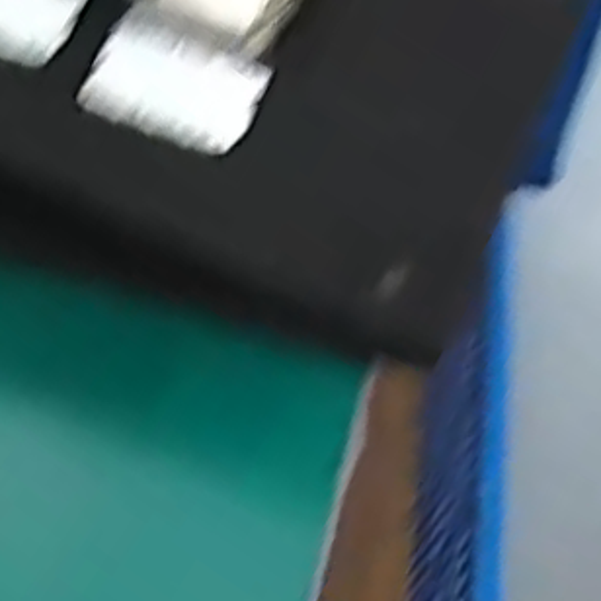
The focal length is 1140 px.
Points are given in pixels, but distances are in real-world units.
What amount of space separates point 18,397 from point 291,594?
0.17 metres

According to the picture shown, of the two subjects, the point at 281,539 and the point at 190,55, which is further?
the point at 281,539

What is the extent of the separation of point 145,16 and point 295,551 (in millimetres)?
266

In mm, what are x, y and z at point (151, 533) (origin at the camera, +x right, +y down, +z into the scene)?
(-75, 117, 573)

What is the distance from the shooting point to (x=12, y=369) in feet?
1.84

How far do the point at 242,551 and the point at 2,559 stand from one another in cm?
12.3

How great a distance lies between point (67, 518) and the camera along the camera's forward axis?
0.57m

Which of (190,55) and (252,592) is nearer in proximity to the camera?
(190,55)

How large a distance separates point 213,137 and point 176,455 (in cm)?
17.4

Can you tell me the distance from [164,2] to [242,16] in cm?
3.4

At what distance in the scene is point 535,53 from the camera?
2.840ft

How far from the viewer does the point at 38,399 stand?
564mm

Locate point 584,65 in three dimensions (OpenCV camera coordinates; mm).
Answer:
(359, -299, 1474)

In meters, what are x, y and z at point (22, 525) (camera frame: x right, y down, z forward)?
(-0.141, 0.114, 0.575)

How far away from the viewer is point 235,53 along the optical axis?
18.23 inches

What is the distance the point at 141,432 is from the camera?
0.56 meters

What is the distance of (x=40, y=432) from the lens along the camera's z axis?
56.7cm

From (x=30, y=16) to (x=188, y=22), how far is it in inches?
2.60

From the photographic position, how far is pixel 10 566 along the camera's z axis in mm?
578

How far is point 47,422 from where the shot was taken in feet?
1.86
